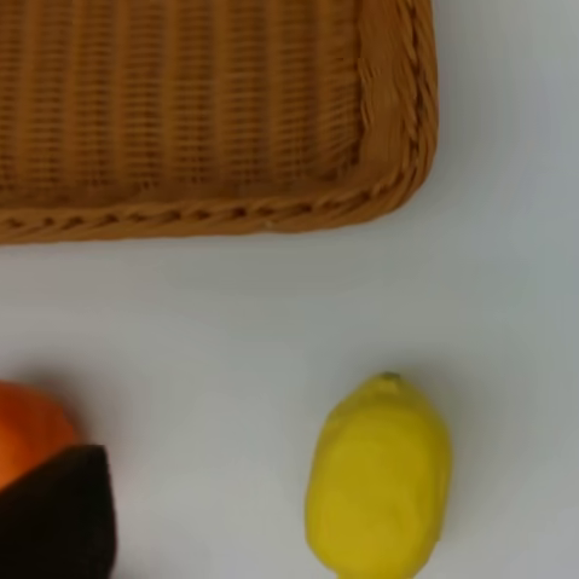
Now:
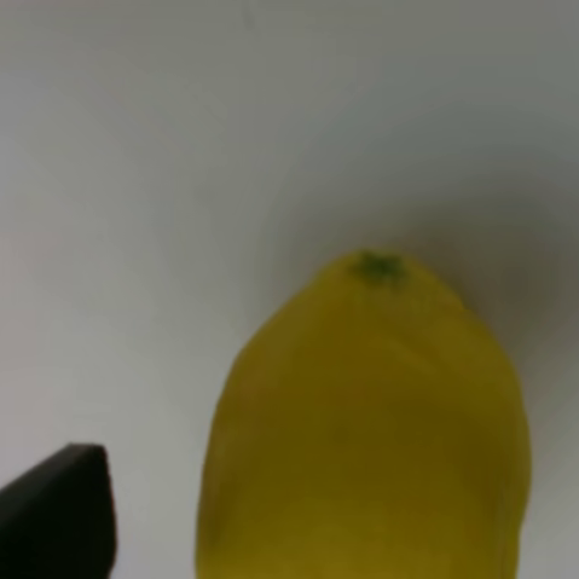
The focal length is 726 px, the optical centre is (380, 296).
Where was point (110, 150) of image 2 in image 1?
[268, 335]
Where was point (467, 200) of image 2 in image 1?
[427, 362]
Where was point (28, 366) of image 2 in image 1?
[208, 439]
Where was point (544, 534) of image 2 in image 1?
[465, 540]
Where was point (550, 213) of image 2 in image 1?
[464, 369]
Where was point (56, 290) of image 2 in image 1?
[230, 400]
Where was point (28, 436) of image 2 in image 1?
[199, 479]
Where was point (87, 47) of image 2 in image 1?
[265, 291]
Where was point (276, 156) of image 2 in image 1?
[342, 340]
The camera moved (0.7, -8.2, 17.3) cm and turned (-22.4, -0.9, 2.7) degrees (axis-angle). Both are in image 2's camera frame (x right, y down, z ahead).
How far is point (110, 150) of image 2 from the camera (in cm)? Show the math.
Match in image 1: (268, 335)
Lens distortion: small
Corrected for the turn = (268, 335) rotated by (22.4, 0.9, -2.7) degrees = (269, 47)
Parallax in x = 269 - 110 = 159 px
Pixels from centre = 269 - 380 = -111 px
Depth = (focal length * move right - pixels from centre * move ahead) / parallax = (726 * 0.7 - (-111) * 17.3) / 159 = (508.2 - (-1920.3)) / 159 = 2428.5 / 159 = 15.3 cm
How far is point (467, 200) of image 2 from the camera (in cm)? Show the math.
Match in image 1: (427, 362)
Lens distortion: small
Corrected for the turn = (427, 362) rotated by (22.4, 0.9, -2.7) degrees = (437, 68)
Parallax in y = 68 - 200 = -132 px
Pixels from centre = 68 - 296 = -228 px
Depth = (focal length * move down - pixels from centre * move ahead) / parallax = (726 * (-8.2) - (-228) * 17.3) / (-132) = (-5953.2 - (-3944.4)) / (-132) = -2008.8 / (-132) = 15.2 cm
